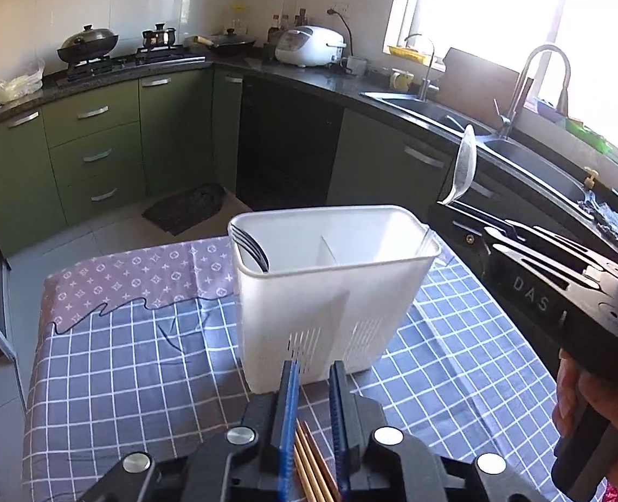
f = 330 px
Measure the straight-line distance from pixel (161, 435) to pixel (411, 69).
(A) 3.412 m
(B) 1.611 m
(C) 7.223 m
(B)
Compute the depth of pixel (411, 69) in camera coordinates.
(A) 0.899 m
(B) 1.339 m
(C) 1.995 m
(D) 2.973 m
(B)
Between pixel (161, 435) and pixel (213, 96), which is nearer the lens?
(A) pixel (161, 435)
(B) pixel (213, 96)
(A)
Is the camera more than 0.5 m away from pixel (325, 332)?
(A) No
(B) Yes
(A)
So how far away from us is pixel (196, 40) in this picture?
(A) 1.396 m
(B) 0.334 m
(C) 2.853 m
(D) 0.683 m
(A)
what is distance of pixel (411, 103) to the camera
(A) 0.647 m
(B) 2.032 m
(C) 1.147 m
(C)
